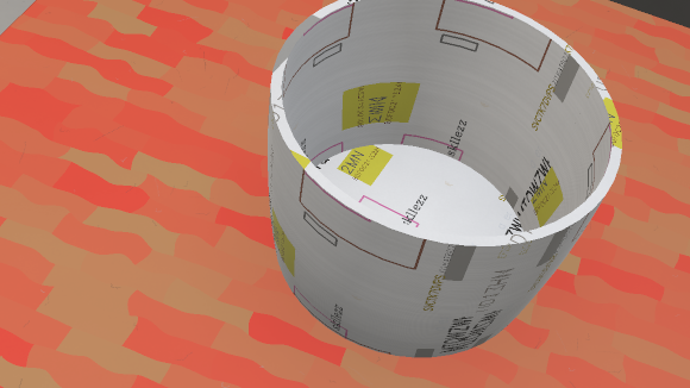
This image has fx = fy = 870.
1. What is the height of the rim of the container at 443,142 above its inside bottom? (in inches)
2.8
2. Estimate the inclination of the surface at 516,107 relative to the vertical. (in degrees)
4
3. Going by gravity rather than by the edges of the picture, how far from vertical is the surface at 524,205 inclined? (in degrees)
9
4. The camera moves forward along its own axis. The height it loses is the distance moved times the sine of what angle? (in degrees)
50
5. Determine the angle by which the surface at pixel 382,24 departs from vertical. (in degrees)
2
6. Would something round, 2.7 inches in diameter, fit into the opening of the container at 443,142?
Yes.
